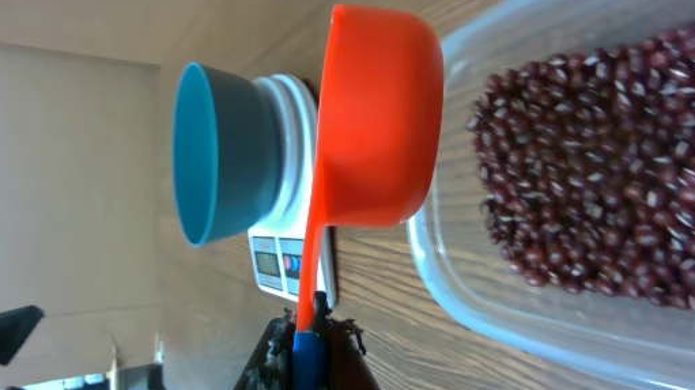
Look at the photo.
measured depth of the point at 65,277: 971 mm
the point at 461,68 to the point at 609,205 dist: 76 mm
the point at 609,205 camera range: 171 mm
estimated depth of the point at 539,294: 215 mm
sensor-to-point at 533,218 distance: 188 mm
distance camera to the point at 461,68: 178 mm
